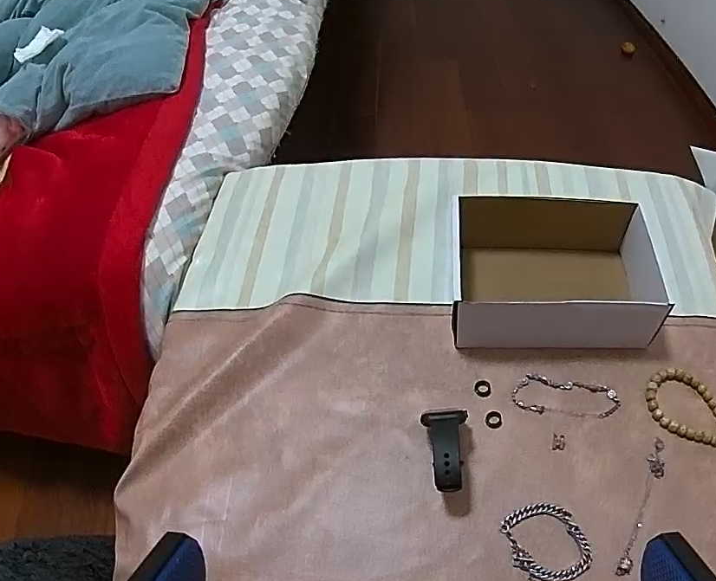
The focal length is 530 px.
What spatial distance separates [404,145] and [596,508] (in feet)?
3.738

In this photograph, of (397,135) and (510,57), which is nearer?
(397,135)

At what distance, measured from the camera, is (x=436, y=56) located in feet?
5.369

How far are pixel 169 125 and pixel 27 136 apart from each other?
1.012 ft

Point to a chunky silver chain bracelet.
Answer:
(547, 543)

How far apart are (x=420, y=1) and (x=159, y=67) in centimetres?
160.0

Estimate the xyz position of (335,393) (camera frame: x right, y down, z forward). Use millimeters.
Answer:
(-19, 88, 449)

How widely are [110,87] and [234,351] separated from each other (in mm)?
512

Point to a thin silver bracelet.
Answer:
[564, 396]

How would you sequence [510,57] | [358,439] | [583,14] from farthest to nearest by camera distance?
1. [583,14]
2. [510,57]
3. [358,439]

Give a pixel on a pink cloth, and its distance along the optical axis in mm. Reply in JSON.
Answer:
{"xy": [287, 469], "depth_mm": 412}

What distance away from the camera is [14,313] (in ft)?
1.789

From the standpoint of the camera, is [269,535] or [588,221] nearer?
[269,535]

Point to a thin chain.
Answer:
(642, 508)

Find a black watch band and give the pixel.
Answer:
(447, 452)

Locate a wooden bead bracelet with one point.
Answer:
(687, 406)

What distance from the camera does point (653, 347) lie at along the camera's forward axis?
1.413 ft

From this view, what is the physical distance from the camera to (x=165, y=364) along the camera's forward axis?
49.4 cm

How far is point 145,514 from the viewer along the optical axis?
1.316 ft

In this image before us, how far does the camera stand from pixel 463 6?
1892mm

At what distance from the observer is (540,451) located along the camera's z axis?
0.391m

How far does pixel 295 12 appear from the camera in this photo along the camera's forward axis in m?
0.956

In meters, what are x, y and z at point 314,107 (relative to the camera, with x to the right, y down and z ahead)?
(-0.138, -0.546, 1.517)
